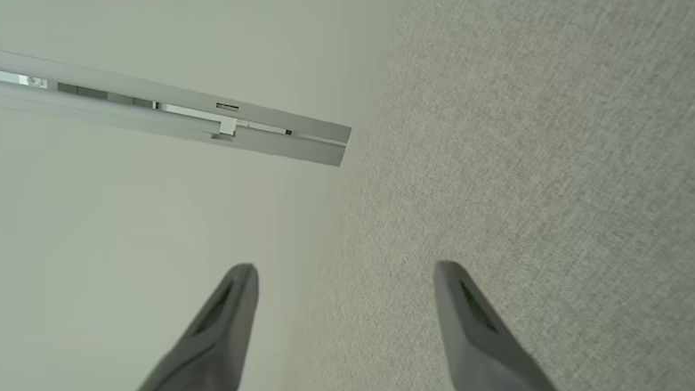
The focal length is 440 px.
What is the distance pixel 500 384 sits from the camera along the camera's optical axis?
0.074m

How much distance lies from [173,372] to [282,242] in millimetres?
826

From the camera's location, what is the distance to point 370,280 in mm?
312

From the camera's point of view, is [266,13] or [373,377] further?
[266,13]

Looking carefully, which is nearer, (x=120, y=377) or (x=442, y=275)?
(x=442, y=275)

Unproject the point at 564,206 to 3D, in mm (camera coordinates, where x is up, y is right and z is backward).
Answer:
(-4, 80, -164)

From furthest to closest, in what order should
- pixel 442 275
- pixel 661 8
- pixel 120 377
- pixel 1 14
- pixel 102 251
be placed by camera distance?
pixel 120 377, pixel 102 251, pixel 1 14, pixel 661 8, pixel 442 275

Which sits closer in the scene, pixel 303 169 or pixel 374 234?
pixel 374 234

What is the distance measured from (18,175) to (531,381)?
0.889 m

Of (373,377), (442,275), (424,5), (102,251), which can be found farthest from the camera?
(102,251)

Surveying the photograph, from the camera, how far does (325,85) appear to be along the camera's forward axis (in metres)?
0.750

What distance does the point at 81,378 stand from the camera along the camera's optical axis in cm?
97.4

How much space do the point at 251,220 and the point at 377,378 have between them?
0.616 m

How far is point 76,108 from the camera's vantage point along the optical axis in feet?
2.286

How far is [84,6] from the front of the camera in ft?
2.068

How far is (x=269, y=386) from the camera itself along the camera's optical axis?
110.0 centimetres

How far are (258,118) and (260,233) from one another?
0.773ft

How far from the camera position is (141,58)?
677mm

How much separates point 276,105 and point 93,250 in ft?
1.497

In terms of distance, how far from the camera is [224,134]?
0.760 meters

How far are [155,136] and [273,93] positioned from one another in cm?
21.4

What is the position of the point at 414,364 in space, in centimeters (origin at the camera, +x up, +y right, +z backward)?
(-9.4, 3.7, -23.7)

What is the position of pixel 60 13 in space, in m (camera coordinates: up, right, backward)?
(0.261, -0.412, -0.630)
